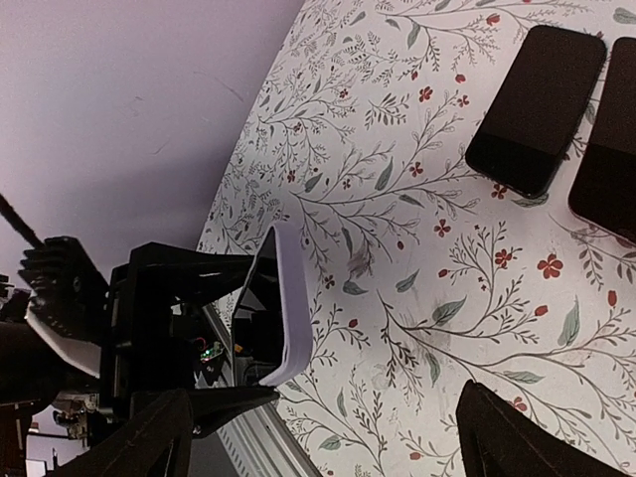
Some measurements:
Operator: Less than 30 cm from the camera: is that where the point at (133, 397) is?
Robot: yes
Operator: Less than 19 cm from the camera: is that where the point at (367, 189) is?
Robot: no
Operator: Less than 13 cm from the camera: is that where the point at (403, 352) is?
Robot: no
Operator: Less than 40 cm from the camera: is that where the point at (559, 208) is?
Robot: yes
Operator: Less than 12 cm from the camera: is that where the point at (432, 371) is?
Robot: no
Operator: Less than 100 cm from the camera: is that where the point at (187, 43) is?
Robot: yes
